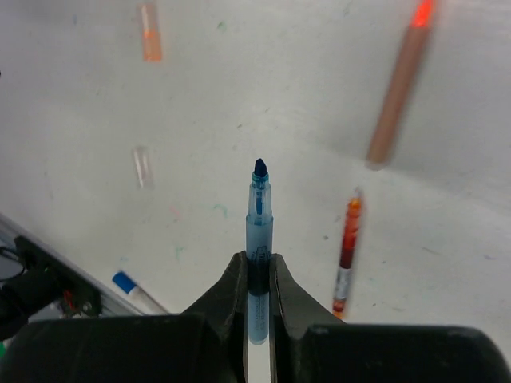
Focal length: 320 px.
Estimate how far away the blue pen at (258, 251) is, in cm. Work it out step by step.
Physical span ~ 1.0 cm
Endpoints: (246, 251), (271, 251)
Span in the image = 271 - 246 = 25 px
Distance = focal length * physical span / span in the image = 320 * 1.0 / 25 = 12.8 cm
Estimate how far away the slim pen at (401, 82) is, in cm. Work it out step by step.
Physical span ~ 1.1 cm
Endpoints: (391, 79), (411, 85)
Span in the image = sqrt((411 - 391)**2 + (85 - 79)**2) = 21 px
Distance = focal length * physical span / span in the image = 320 * 1.1 / 21 = 16.8 cm
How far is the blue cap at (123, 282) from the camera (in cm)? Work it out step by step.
Physical span ~ 2.9 cm
Endpoints: (115, 274), (131, 289)
Span in the image = sqrt((131 - 115)**2 + (289 - 274)**2) = 22 px
Distance = focal length * physical span / span in the image = 320 * 2.9 / 22 = 42.2 cm
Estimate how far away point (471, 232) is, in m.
0.19
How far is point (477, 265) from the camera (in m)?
0.20
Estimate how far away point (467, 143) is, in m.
0.17
